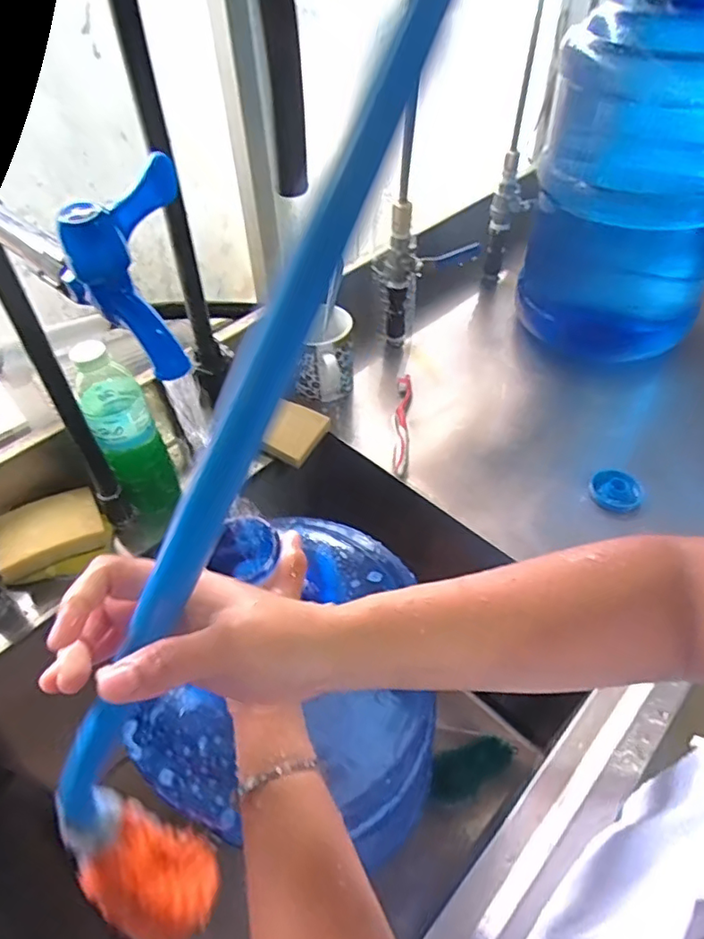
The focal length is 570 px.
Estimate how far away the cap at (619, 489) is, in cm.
65.5
